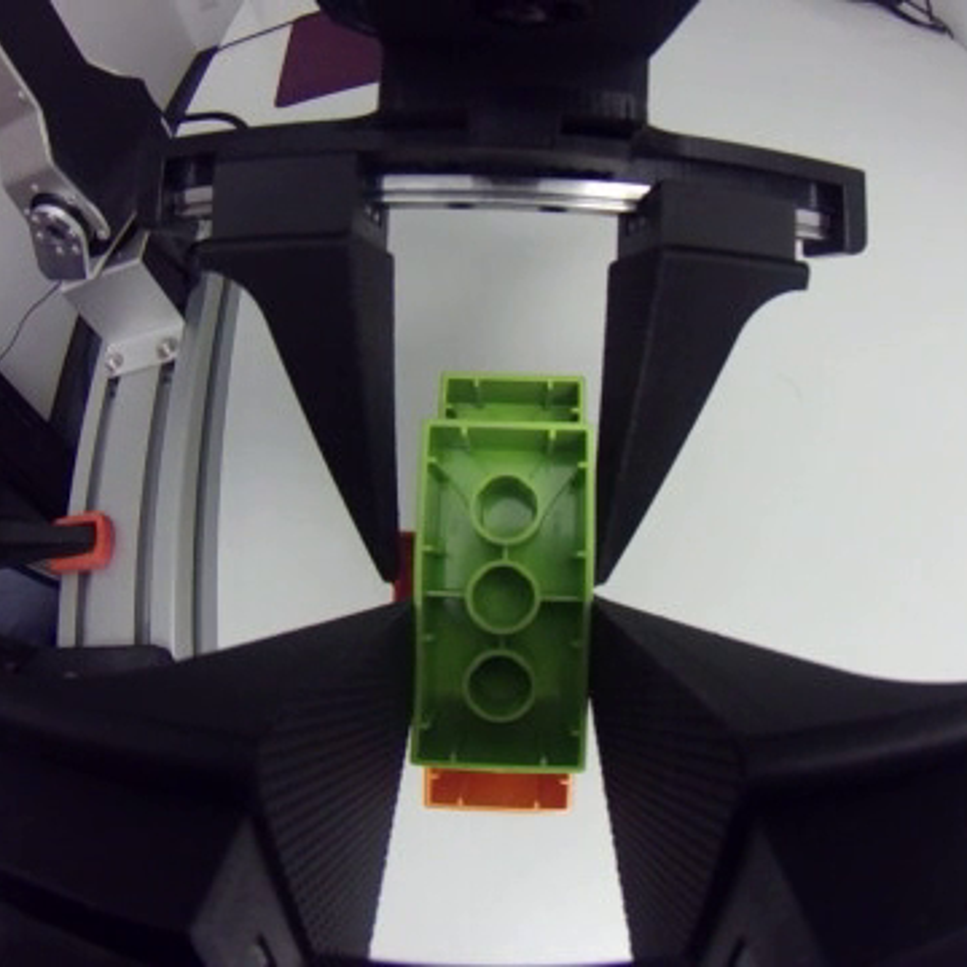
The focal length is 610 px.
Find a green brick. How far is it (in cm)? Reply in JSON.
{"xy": [509, 452], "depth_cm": 12.3}
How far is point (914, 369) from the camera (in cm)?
30.7
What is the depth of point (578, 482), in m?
0.120
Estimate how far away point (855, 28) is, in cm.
52.0
